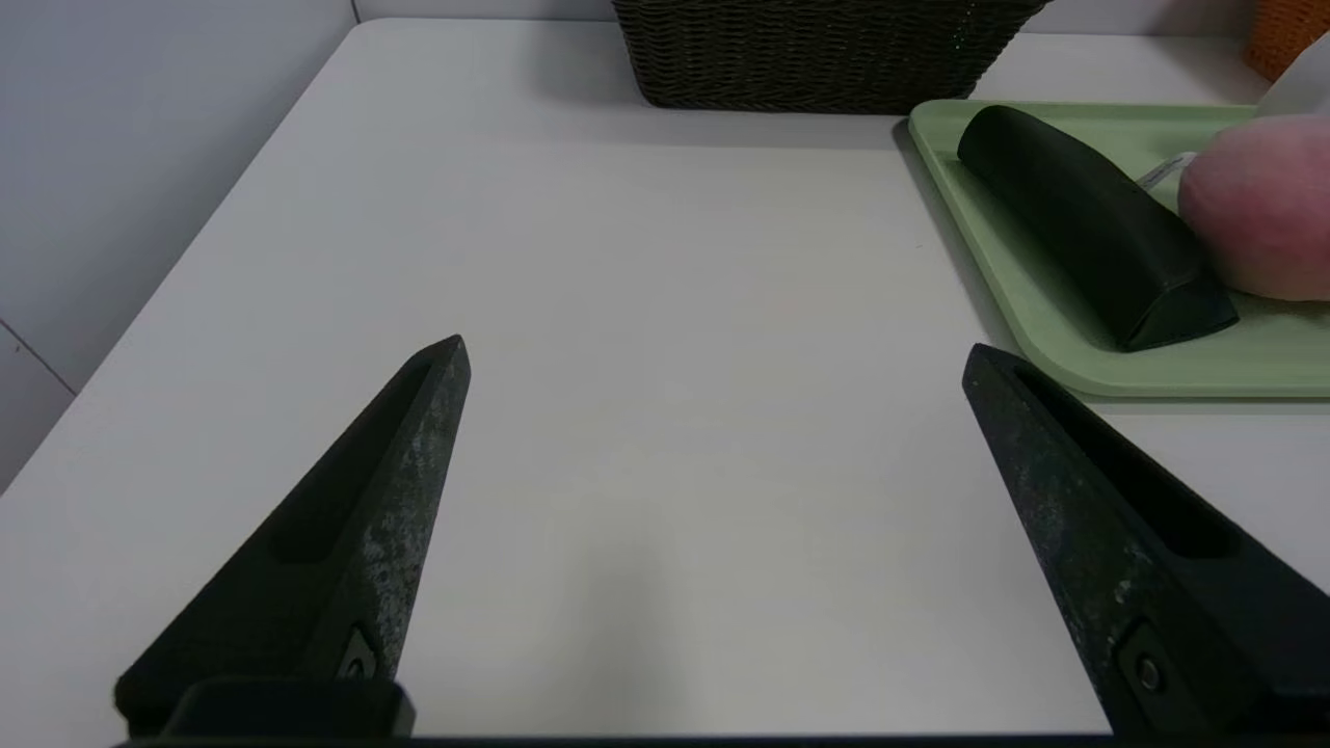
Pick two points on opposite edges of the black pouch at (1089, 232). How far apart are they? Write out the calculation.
Physical span ≈ 5.8 cm
Edges: (1057, 260), (1141, 188)
Apparent span = √((1141 − 1057)² + (260 − 188)²) = 111 px
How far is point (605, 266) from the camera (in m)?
0.353
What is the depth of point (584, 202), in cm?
39.3
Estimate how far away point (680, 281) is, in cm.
34.6
